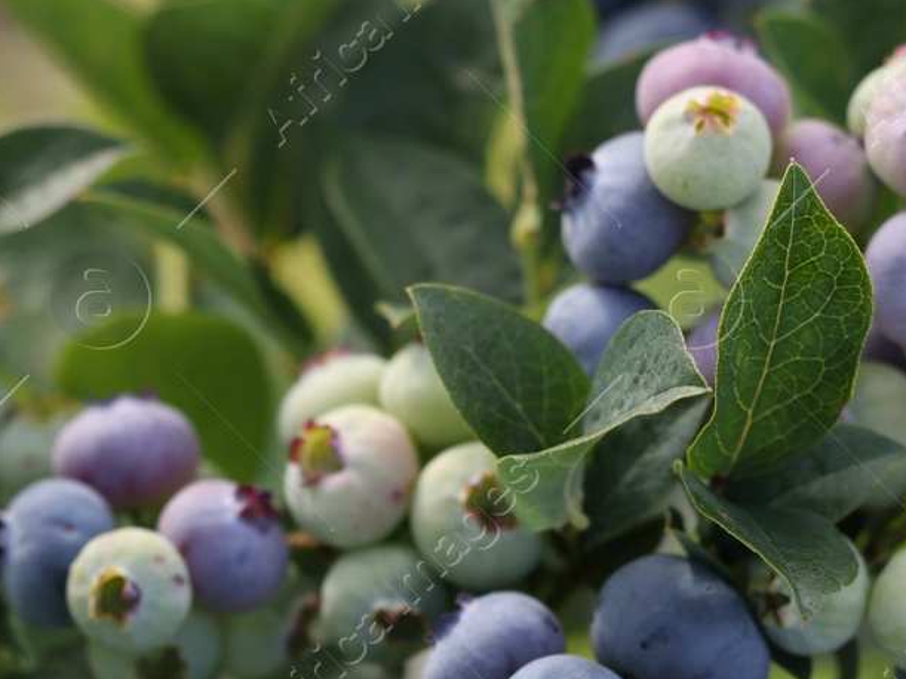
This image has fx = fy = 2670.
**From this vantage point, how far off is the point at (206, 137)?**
305 mm.

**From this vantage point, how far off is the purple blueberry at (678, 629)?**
222 mm.

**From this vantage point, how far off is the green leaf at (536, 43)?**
251 mm.

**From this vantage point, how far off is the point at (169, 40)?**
291 mm.

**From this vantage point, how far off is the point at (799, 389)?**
215 mm.

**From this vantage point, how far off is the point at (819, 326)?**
211 mm.

